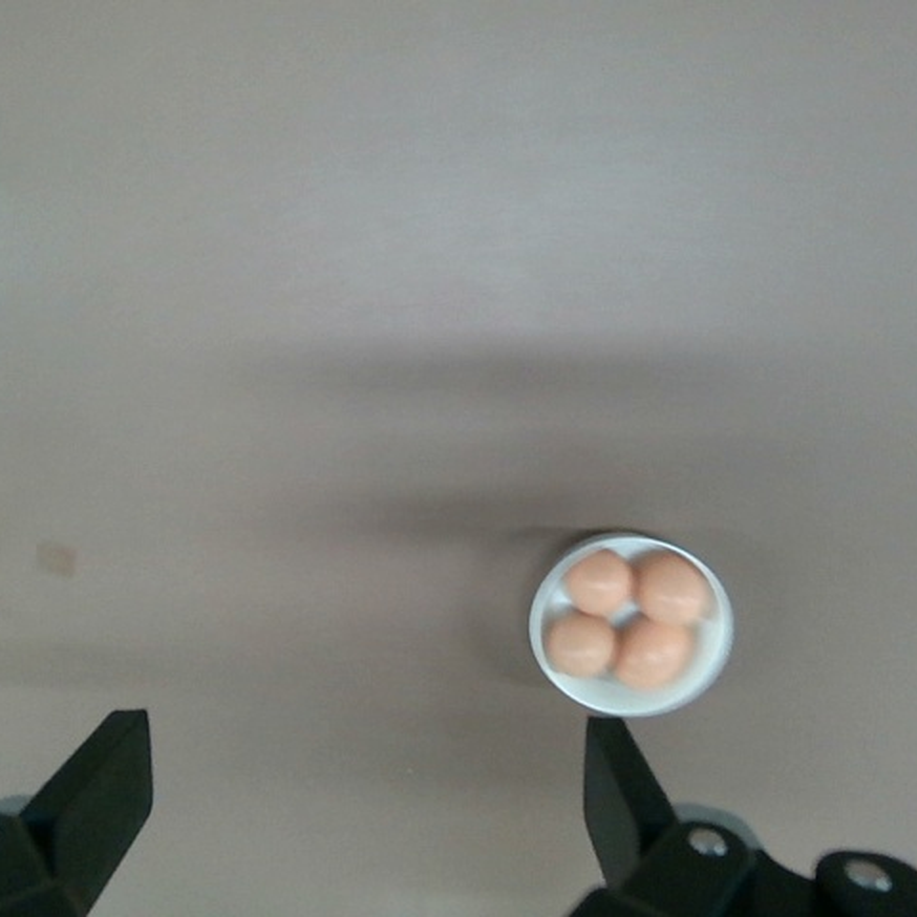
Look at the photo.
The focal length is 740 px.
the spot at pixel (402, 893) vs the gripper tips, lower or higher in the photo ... lower
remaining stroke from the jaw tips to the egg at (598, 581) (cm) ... 27.5
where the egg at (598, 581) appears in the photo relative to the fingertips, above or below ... above
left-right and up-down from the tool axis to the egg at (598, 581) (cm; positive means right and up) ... +11.9, -4.5
